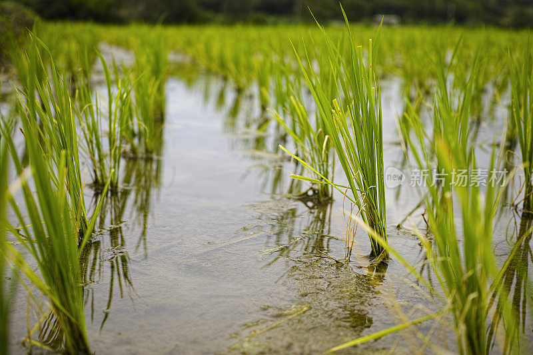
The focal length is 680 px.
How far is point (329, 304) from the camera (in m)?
1.001
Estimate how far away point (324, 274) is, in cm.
107.4
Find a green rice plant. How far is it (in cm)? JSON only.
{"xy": [354, 130], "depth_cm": 105.6}
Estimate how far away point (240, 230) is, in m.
1.230
